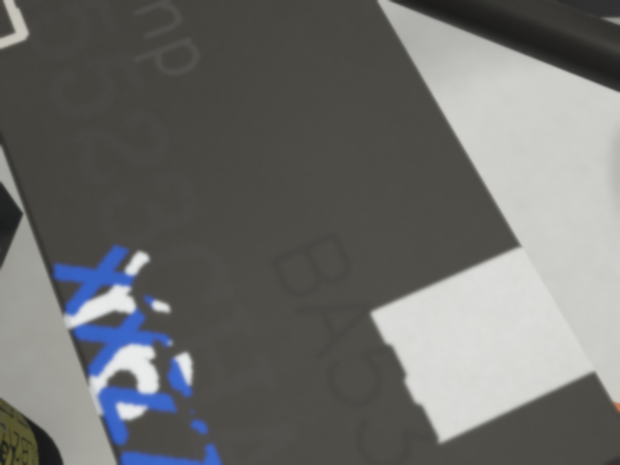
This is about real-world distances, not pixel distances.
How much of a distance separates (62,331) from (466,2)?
8.52 inches

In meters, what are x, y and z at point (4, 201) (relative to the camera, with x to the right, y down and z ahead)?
(-0.131, -0.014, 0.402)

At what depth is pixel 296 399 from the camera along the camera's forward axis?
0.109 metres

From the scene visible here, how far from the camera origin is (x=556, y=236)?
419mm

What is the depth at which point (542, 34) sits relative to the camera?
331mm

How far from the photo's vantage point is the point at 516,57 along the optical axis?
1.497 feet

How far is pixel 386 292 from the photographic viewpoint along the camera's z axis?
0.375 feet

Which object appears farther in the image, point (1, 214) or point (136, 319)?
point (1, 214)

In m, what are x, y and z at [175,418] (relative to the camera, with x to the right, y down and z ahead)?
(-0.016, 0.022, 0.108)

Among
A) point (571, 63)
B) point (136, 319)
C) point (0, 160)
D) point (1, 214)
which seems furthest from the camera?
point (0, 160)

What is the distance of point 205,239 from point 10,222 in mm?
318

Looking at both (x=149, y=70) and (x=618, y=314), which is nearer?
(x=149, y=70)

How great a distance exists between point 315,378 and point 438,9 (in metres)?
0.265

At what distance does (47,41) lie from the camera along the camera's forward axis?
129 mm

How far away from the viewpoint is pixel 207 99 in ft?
0.411

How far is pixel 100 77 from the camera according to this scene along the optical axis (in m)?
0.127

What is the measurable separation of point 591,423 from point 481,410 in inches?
0.50

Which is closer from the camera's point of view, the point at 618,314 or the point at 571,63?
the point at 571,63

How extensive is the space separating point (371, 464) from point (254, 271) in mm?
27

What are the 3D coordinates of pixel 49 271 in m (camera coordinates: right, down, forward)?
(-0.032, 0.005, 0.116)

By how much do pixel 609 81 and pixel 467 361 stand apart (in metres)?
0.241

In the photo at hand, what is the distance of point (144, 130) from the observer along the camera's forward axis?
0.124 metres

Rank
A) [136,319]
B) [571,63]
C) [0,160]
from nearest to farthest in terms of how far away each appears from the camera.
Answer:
[136,319]
[571,63]
[0,160]
